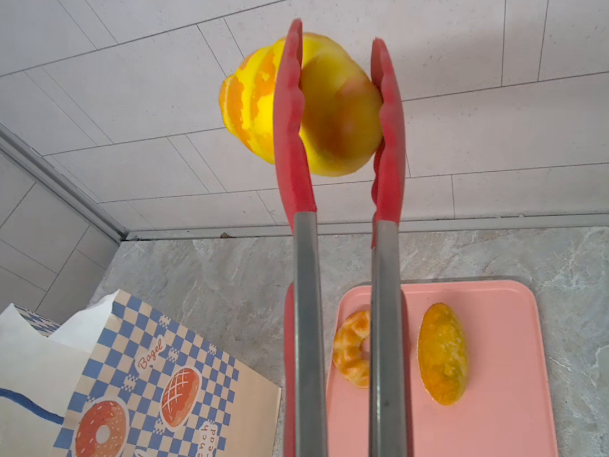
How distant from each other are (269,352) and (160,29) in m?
0.416

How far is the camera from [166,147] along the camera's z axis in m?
0.662

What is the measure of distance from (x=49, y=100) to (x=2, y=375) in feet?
1.429

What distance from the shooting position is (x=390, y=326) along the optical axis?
0.275ft

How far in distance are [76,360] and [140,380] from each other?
0.166 feet

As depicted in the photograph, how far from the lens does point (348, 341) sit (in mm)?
490

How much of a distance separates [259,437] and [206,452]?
0.314 ft

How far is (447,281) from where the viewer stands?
20.20 inches

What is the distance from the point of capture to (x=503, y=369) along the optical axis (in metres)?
0.411

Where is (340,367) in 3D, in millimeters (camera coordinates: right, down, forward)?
(49, 174, 478)

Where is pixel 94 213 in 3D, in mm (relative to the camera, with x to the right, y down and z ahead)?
(-430, -23, 856)

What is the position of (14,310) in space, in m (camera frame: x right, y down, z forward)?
(-0.262, 0.073, 0.374)

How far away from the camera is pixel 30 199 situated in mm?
781

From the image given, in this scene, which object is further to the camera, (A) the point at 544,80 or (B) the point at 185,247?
(B) the point at 185,247

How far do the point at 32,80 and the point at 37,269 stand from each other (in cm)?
33.2

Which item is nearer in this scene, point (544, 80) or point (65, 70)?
point (544, 80)

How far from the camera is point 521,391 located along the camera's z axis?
1.282 ft

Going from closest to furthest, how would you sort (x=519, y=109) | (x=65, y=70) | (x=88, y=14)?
1. (x=519, y=109)
2. (x=88, y=14)
3. (x=65, y=70)

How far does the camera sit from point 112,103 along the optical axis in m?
0.619

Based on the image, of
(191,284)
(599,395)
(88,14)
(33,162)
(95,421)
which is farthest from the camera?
(33,162)

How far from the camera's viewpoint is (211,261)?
2.379 feet

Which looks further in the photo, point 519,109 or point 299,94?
point 519,109

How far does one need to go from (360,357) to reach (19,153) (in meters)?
0.695
